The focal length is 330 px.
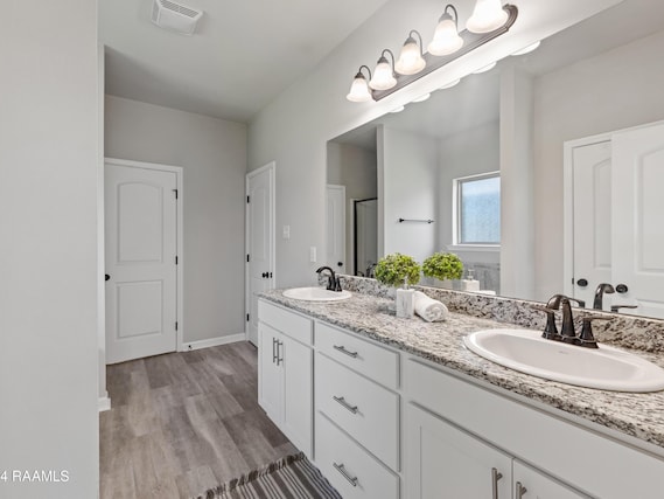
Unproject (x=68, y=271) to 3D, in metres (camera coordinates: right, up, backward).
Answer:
(-0.80, -0.07, -1.00)

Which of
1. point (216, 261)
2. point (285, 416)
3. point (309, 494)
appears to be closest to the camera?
point (309, 494)

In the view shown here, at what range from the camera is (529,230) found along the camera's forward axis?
4.46 ft

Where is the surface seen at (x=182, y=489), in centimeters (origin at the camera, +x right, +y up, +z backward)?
(-73, -118, -162)

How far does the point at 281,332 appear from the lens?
1969 mm

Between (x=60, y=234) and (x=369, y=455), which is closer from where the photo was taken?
(x=60, y=234)

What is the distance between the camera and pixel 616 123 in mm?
1104

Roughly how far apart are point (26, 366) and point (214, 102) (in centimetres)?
316

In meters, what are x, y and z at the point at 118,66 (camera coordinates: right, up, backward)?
(-1.79, 1.54, -2.78)

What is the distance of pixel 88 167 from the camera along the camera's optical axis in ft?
3.37

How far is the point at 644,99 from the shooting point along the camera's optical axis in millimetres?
1040

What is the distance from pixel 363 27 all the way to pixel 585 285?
2.05 meters

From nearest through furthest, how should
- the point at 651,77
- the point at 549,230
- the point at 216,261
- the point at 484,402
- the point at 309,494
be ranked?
the point at 484,402 → the point at 651,77 → the point at 549,230 → the point at 309,494 → the point at 216,261

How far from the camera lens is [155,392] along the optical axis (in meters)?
2.70

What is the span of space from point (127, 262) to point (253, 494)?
268cm

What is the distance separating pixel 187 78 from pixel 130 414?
279cm

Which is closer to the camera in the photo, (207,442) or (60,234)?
(60,234)

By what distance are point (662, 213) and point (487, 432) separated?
89 cm

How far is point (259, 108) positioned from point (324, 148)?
4.89 feet

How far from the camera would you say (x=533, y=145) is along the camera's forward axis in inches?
52.7

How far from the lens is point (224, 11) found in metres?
2.10

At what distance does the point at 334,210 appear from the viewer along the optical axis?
8.32 feet

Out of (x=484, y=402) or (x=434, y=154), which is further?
(x=434, y=154)
